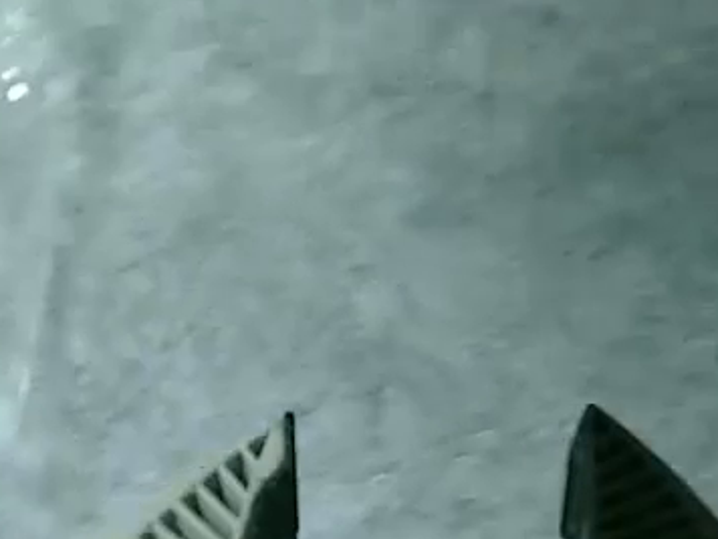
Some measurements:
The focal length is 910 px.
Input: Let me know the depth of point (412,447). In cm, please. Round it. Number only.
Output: 27
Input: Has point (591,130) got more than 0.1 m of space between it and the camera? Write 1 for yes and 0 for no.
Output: 1
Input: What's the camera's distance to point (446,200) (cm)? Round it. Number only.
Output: 26
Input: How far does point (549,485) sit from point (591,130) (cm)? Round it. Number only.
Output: 10
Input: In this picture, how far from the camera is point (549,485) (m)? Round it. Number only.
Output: 0.26
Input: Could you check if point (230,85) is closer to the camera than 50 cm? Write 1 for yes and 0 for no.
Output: 1
